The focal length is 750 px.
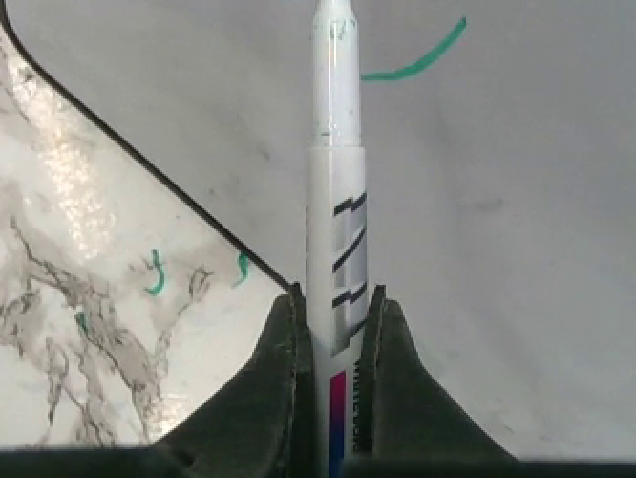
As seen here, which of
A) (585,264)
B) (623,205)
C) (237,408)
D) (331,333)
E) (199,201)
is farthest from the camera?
(199,201)

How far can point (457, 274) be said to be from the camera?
0.753 ft

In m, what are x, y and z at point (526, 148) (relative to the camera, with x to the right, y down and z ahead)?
(0.048, -0.021, 0.168)

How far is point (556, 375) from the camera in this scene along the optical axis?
0.767 ft

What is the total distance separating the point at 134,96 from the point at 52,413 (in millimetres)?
135

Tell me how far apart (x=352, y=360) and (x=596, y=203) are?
85 mm

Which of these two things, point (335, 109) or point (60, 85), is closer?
point (335, 109)

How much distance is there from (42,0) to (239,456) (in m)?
0.237

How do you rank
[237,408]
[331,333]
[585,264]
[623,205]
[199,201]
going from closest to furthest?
[237,408]
[331,333]
[623,205]
[585,264]
[199,201]

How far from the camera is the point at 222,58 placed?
225 mm

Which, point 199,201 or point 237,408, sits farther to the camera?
point 199,201

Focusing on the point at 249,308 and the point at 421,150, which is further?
the point at 249,308

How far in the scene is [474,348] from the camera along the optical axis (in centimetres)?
25.8

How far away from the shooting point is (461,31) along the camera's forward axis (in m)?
0.155

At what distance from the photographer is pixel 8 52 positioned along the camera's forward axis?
31.9 cm

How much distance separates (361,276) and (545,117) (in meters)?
0.062

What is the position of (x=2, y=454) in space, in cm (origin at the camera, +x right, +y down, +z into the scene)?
(-1.5, 1.0, 3.7)

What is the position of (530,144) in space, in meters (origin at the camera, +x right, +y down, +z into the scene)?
(0.048, -0.021, 0.166)

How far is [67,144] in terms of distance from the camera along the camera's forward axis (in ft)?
1.043

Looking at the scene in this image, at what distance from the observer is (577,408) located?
0.788ft

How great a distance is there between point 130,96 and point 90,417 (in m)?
0.132

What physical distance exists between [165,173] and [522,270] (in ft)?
0.536

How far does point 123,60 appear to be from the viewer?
0.263 m
